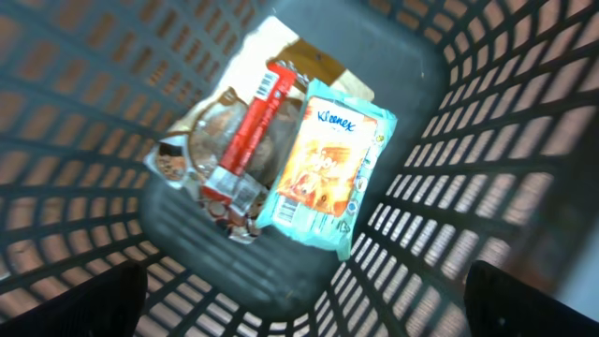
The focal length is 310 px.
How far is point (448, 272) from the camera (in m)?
0.165
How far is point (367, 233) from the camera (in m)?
0.310
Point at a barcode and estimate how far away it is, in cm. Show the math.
Location: (271, 76)
Endpoints: (260, 98), (273, 72)
Apparent size = √((273 - 260)² + (98 - 72)²) = 29 px
True size ≈ 3.2 cm
Depth = focal length · true size / apparent size = 310 · 3.2 / 29 = 34.2 cm
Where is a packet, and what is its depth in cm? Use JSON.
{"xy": [346, 127], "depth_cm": 21.6}
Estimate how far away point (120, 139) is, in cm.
26.9
